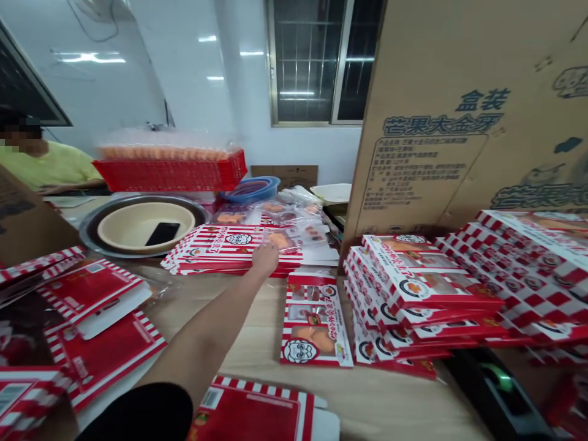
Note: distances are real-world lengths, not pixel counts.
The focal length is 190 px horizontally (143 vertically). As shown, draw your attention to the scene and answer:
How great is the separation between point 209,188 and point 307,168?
4.683 ft

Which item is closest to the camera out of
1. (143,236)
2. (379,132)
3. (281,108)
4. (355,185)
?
(379,132)

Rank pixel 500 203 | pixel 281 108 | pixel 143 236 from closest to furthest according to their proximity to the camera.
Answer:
pixel 500 203 → pixel 143 236 → pixel 281 108

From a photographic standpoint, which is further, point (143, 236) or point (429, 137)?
point (143, 236)

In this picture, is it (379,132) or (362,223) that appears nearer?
(379,132)

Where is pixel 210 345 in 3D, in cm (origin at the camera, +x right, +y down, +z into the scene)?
(-9.7, 19.4, 22.6)

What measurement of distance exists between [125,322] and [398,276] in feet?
1.79

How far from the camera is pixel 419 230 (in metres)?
0.45

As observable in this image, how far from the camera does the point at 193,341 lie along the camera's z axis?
0.22 meters

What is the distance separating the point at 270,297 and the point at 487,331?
15.76 inches

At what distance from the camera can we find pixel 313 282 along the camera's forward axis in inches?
22.39

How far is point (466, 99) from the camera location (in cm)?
27.1

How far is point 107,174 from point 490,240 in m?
1.06

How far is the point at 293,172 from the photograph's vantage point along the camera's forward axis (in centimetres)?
201.2

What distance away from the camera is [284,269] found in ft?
1.93

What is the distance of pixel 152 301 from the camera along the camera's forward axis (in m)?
0.48

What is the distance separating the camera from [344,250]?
48.6cm

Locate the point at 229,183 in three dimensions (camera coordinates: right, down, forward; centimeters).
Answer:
(-23.6, -18.2, 70.7)

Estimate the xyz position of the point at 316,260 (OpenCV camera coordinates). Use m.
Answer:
(0.069, 0.157, 0.577)

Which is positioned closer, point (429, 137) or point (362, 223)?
point (429, 137)

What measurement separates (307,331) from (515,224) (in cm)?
43.3

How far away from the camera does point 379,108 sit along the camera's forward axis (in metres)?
0.28

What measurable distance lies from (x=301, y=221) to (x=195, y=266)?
41.1 cm
